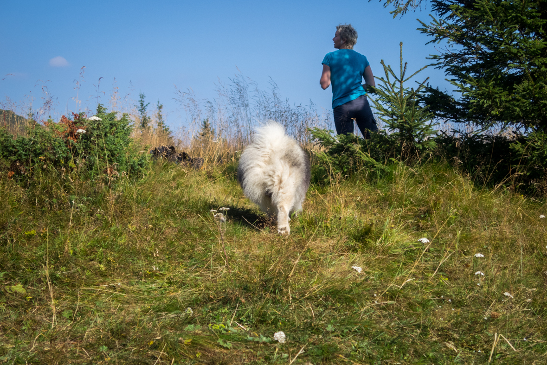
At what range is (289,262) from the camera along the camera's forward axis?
8.97ft

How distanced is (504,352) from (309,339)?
3.83 ft

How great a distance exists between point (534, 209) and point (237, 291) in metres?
4.29

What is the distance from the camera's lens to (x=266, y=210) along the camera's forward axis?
168 inches

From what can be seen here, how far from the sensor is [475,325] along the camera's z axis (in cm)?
228

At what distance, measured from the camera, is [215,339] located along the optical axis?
2027 mm

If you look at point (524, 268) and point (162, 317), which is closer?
point (162, 317)

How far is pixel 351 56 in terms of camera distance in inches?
228

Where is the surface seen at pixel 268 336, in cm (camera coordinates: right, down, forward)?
(-3, 93, 213)

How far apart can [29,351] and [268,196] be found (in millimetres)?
2610

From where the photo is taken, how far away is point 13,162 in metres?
4.25

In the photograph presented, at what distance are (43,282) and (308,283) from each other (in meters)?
2.03

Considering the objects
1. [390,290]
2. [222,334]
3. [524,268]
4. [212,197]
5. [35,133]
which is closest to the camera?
[222,334]

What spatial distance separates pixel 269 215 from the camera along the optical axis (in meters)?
4.18

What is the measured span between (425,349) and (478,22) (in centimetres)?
507

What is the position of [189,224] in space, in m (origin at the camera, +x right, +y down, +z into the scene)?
(-0.96, 0.48, 4.02)

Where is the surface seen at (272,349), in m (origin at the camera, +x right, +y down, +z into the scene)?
(-0.01, 0.96, 2.00)

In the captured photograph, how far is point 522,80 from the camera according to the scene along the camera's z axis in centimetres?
485

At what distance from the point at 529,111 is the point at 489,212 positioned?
5.13ft

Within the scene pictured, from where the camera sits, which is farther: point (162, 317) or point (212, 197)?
point (212, 197)

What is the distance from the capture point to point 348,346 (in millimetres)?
2037

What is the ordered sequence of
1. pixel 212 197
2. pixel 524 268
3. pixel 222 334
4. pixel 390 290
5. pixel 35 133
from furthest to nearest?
pixel 212 197 > pixel 35 133 > pixel 524 268 > pixel 390 290 > pixel 222 334

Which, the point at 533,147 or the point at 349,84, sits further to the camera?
the point at 349,84
